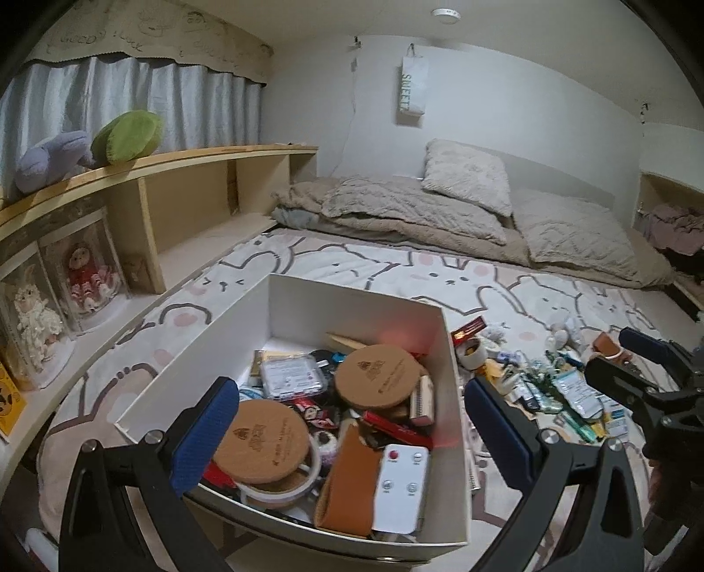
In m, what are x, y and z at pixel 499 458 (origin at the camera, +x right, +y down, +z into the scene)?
(0.052, 0.054, 0.073)

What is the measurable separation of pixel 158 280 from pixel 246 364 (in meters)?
0.293

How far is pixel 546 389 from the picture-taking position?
34.0 centimetres

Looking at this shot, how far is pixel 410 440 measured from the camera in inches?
9.51

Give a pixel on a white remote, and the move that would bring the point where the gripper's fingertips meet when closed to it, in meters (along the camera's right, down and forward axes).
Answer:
(403,489), offset (0.045, 0.123, 0.058)

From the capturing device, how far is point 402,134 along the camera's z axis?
3.558ft

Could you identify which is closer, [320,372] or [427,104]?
[320,372]

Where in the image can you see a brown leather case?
(350, 480)

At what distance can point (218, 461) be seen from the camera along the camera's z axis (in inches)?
7.38

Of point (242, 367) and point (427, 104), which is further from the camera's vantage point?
point (427, 104)

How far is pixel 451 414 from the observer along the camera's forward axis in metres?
0.225

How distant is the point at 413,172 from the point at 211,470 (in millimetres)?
1325

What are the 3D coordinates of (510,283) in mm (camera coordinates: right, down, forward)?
(457, -57, 676)

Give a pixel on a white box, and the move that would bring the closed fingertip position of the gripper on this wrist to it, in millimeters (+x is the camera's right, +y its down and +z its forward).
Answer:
(456,423), offset (92, 68, 75)

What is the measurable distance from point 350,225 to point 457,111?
812mm

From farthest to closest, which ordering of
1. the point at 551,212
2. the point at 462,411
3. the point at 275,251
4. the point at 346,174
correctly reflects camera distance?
the point at 346,174
the point at 551,212
the point at 275,251
the point at 462,411

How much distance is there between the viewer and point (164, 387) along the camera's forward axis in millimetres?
194

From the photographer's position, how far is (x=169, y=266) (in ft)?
1.920

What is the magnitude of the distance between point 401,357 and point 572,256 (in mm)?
946

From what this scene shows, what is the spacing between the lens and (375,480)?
0.662 feet
